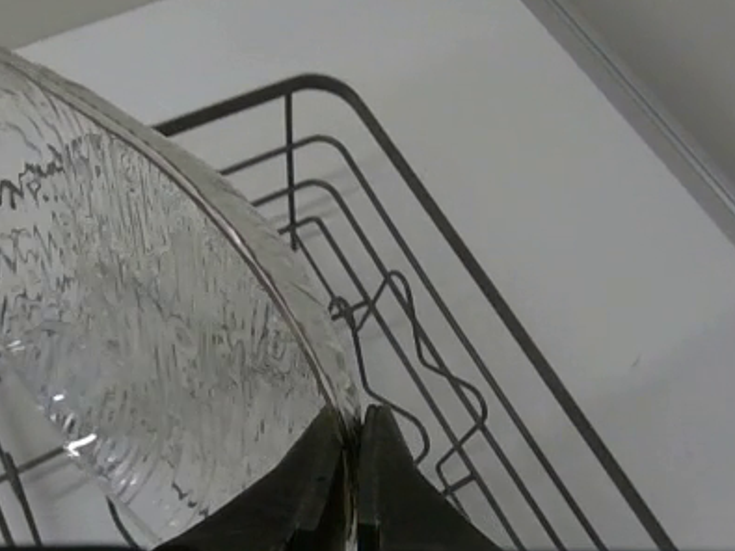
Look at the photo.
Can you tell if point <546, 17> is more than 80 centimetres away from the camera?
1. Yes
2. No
2
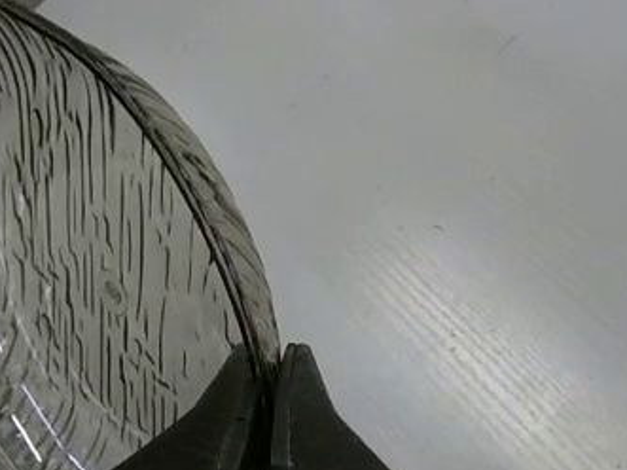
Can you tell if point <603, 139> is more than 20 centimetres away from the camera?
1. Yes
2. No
1
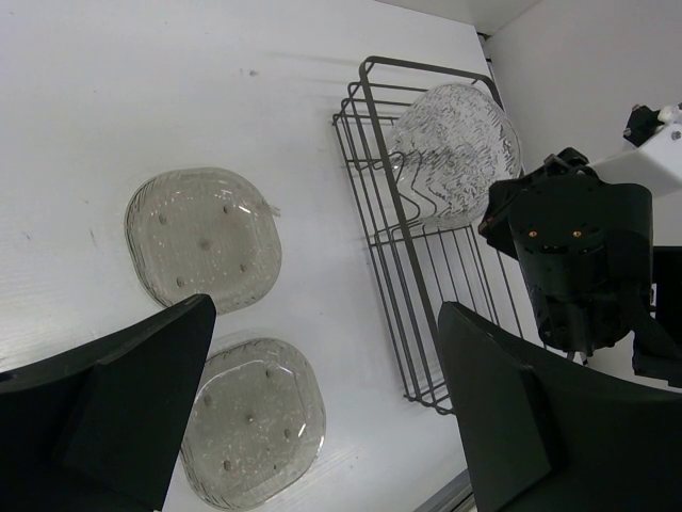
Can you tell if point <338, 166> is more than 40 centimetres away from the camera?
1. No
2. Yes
2
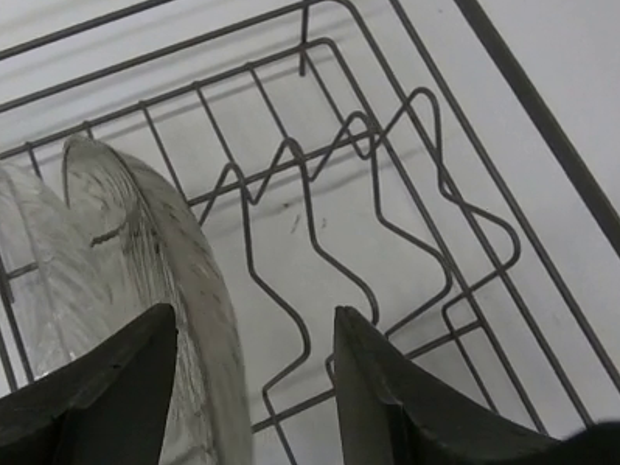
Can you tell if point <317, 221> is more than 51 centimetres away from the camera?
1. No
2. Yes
1
